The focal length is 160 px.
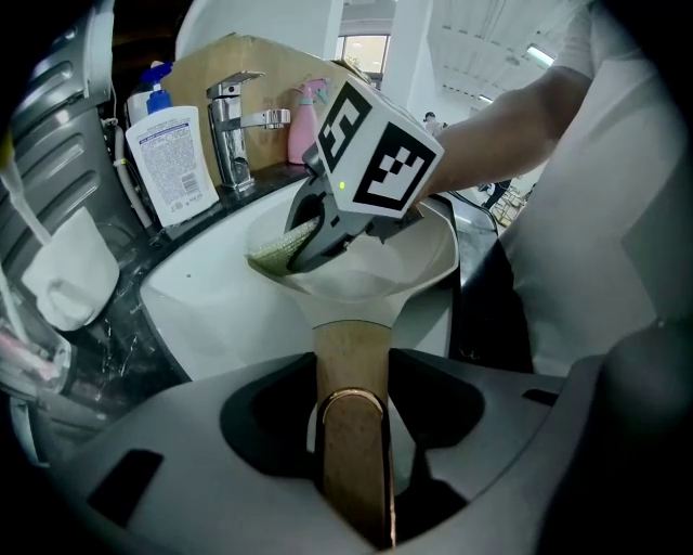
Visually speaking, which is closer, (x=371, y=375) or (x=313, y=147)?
(x=371, y=375)

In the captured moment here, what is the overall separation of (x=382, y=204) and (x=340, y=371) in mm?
111

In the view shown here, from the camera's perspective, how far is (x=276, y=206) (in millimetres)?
274

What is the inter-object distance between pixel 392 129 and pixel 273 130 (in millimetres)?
370

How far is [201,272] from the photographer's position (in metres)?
0.187

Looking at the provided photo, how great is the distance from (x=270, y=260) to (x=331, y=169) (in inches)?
4.64

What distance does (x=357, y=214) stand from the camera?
0.424 feet

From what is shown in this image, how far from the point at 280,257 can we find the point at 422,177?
15.9cm

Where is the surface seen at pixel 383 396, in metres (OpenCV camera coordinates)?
(0.018, 0.063, 0.072)

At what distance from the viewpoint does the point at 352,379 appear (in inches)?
3.05

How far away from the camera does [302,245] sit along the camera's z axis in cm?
17.9

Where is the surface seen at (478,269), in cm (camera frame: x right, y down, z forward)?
(15.0, -0.6, 16.1)

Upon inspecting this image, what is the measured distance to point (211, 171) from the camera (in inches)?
8.54

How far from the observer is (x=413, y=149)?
0.269 ft

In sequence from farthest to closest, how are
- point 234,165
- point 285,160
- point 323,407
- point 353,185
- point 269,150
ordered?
1. point 285,160
2. point 269,150
3. point 234,165
4. point 353,185
5. point 323,407

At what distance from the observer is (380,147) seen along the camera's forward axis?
75 mm

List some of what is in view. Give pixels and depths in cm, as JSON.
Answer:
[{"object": "scrubber", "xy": [282, 245], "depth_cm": 17.3}]
